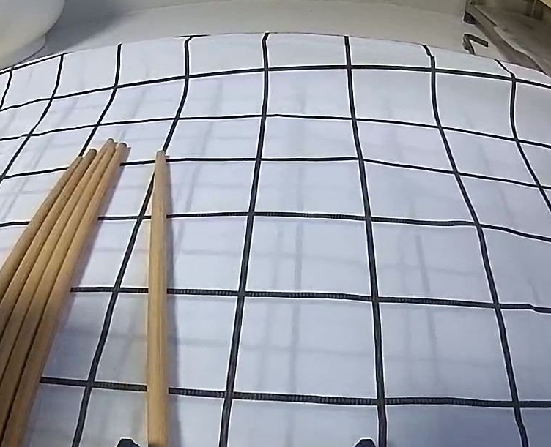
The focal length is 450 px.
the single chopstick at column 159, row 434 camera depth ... 0.12 m
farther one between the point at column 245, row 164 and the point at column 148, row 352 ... The point at column 245, row 164
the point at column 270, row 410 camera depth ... 0.13 m
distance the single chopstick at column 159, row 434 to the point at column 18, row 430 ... 0.05 m
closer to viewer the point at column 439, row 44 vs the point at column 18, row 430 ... The point at column 18, row 430
